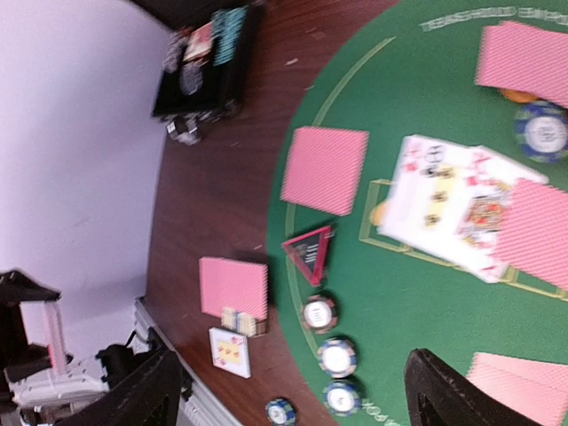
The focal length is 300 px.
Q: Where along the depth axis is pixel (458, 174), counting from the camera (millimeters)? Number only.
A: 210
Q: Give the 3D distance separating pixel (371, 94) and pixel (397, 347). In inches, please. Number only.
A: 9.3
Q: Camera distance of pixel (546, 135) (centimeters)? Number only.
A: 15.1
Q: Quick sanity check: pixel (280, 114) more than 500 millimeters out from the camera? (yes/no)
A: no
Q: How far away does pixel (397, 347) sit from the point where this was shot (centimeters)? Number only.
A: 23.6
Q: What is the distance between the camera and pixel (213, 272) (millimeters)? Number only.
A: 439
